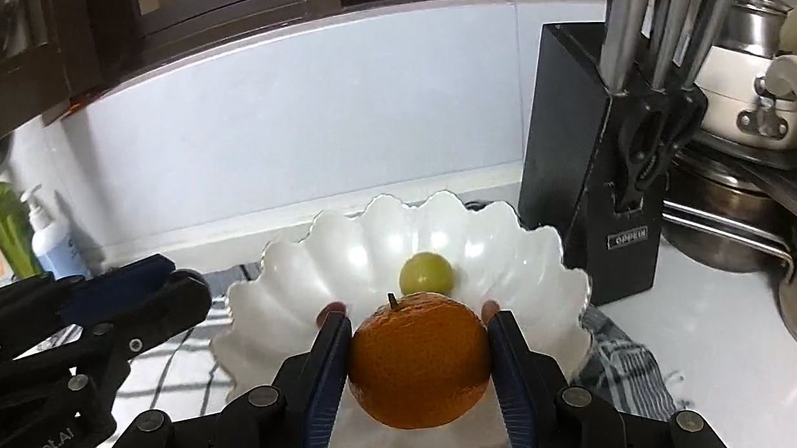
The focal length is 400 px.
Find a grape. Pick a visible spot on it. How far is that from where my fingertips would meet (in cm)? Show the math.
Where the fingertips would meet: pixel (422, 323), depth: about 12.9 cm
Grape: pixel (426, 274), depth: about 32.9 cm
Ahead = object depth - fingertip depth = 32.9 - 12.9 = 20.0 cm
Right of the fingertips: about 0.5 cm
Down from the fingertips: about 1.3 cm
Straight-line distance = sqrt(ahead^2 + right^2 + down^2) = sqrt(20.0^2 + 0.5^2 + 1.3^2) = 20.0 cm
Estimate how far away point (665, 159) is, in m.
0.247
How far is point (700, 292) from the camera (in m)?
0.312
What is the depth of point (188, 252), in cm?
43.2
